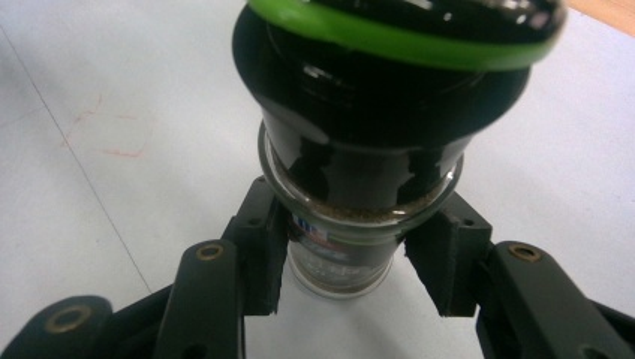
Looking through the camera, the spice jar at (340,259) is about 7.1 cm away.
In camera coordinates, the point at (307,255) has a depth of 8.0 cm.
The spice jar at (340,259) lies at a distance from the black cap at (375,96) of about 4.2 cm.
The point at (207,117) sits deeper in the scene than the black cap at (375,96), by 13.0 cm.
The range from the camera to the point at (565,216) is 14.3 cm.
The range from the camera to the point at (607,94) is 17.9 cm.
